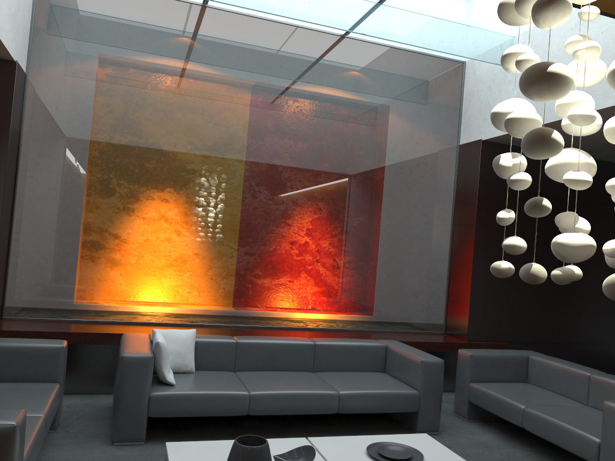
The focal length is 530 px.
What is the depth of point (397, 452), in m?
3.69
